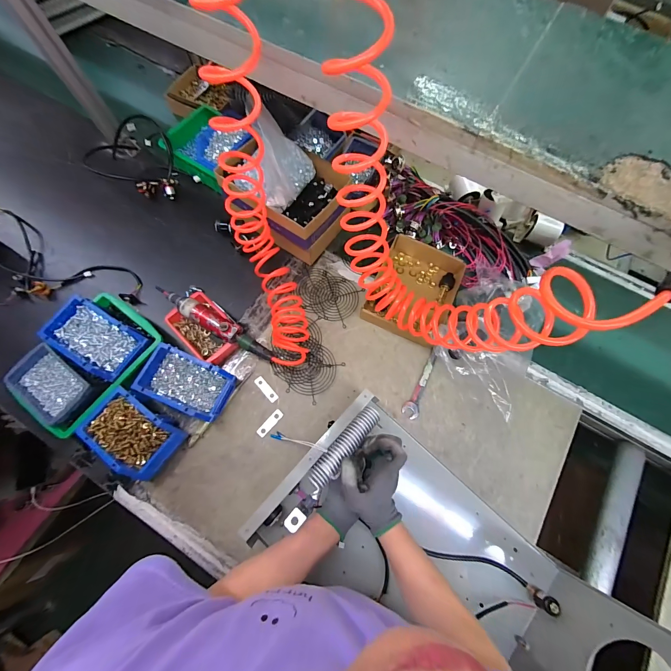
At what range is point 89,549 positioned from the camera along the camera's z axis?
1188 millimetres

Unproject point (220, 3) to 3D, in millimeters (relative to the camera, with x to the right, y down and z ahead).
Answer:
(-120, -346, 313)

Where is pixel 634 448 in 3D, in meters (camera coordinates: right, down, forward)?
(0.625, 0.235, 0.627)

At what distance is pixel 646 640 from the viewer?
1.227 ft

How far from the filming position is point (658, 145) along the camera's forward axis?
34.3 centimetres

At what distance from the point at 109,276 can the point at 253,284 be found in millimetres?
341

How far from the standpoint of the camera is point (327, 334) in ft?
2.24

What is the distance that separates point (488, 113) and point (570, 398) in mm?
590

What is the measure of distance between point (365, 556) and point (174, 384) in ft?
1.58

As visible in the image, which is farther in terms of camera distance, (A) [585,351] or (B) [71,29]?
(B) [71,29]

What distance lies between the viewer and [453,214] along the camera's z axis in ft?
2.29

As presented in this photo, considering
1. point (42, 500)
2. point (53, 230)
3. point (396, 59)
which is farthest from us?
point (42, 500)

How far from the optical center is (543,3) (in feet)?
1.39

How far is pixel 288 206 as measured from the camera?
0.65 metres

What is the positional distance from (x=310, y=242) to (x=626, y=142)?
0.50 m

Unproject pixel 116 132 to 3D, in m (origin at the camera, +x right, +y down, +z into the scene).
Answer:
(-0.563, -0.523, 0.772)

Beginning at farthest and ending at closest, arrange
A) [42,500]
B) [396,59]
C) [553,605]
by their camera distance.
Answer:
[42,500] > [553,605] > [396,59]

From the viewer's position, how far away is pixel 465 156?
374mm

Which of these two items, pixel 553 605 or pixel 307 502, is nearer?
pixel 307 502

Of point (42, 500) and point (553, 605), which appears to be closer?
point (553, 605)

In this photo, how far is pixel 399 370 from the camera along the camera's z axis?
2.176 ft

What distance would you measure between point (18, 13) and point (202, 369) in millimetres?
746

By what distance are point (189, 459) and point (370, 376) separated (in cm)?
40.4
